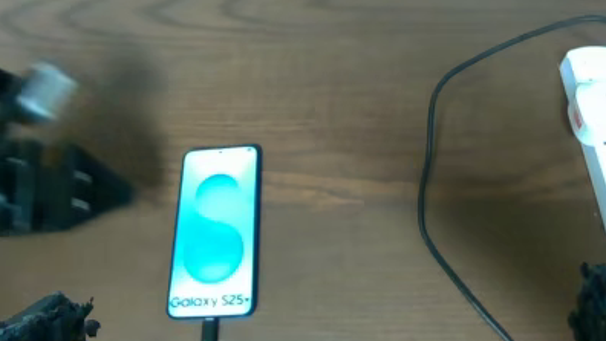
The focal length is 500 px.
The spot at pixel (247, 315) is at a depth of 41.4 cm.
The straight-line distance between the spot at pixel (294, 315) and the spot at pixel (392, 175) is 15.0 cm.
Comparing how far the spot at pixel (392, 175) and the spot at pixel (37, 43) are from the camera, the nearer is the spot at pixel (392, 175).
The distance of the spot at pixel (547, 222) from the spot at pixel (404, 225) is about 11.8 cm.
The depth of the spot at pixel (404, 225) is 43.1 cm.
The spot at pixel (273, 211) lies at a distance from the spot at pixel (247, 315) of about 9.3 cm.
